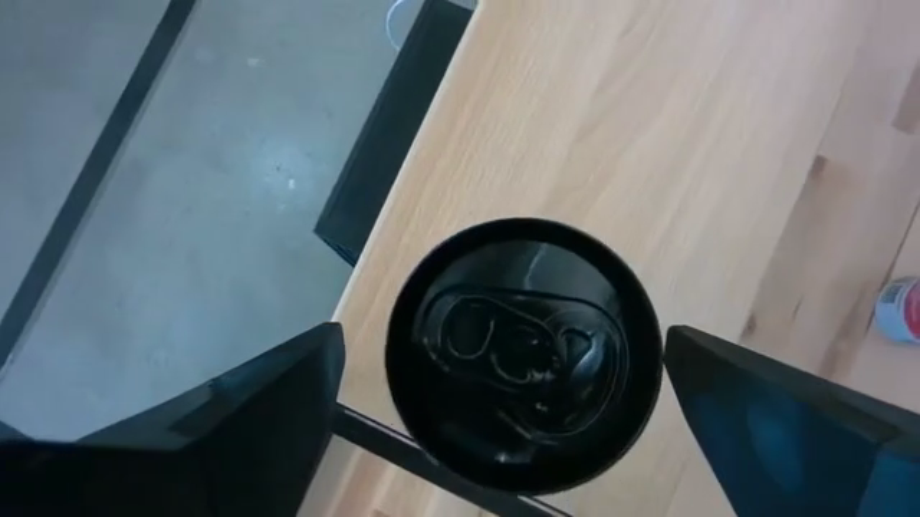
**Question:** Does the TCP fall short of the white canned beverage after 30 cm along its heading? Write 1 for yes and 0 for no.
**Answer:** 0

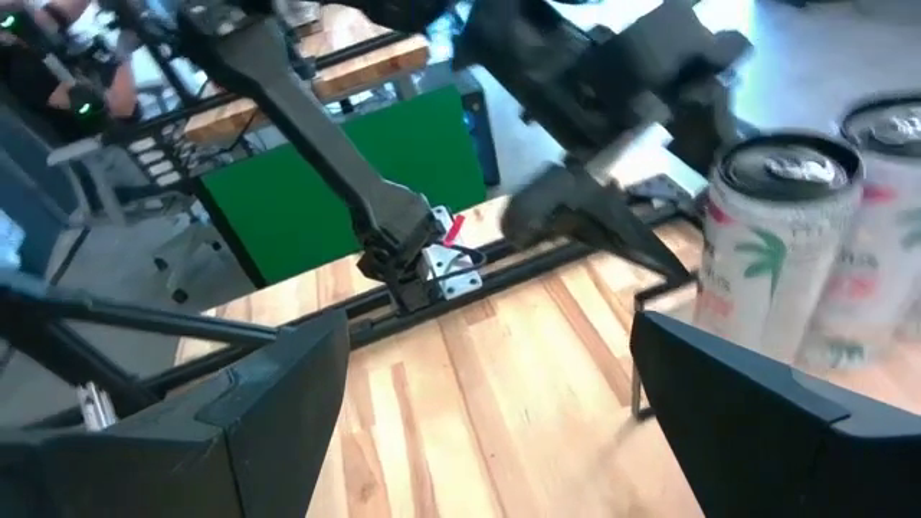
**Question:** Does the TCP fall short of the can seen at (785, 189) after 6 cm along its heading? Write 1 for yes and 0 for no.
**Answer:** 1

